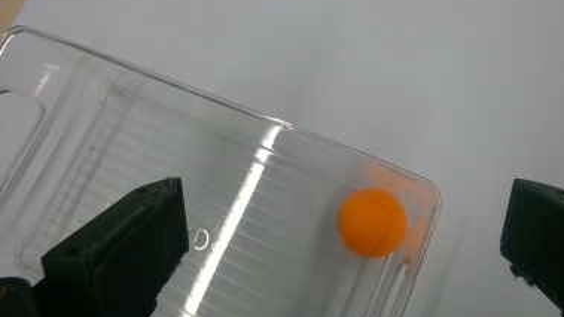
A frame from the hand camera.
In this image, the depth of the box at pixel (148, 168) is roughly 24.4 centimeters.
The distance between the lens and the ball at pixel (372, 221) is 17.6 centimeters.
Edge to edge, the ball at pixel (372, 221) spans 3.9 centimeters.
